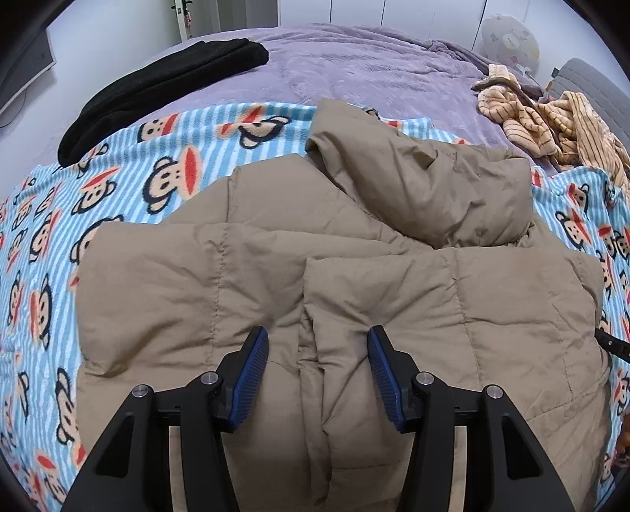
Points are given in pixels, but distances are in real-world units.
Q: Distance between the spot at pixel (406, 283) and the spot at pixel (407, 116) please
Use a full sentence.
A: Taking depth into account, the spot at pixel (406, 283) and the spot at pixel (407, 116) are 32.0 cm apart.
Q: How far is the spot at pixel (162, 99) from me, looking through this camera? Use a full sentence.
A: From where the picture was taken, the spot at pixel (162, 99) is about 29.7 cm away.
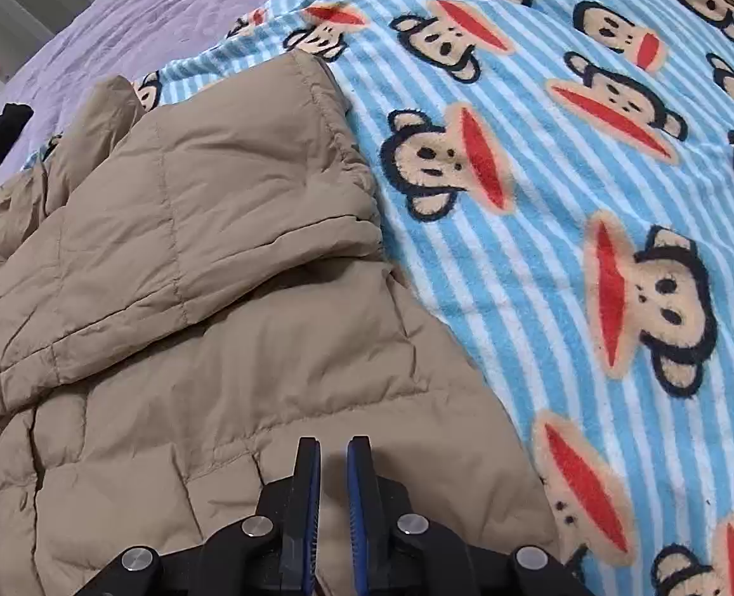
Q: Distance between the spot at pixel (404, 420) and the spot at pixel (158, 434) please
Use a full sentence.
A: Taking depth into account, the spot at pixel (404, 420) and the spot at pixel (158, 434) are 10.5 cm apart.
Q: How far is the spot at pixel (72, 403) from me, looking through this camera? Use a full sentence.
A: From where the picture was taken, the spot at pixel (72, 403) is about 17.0 cm away.
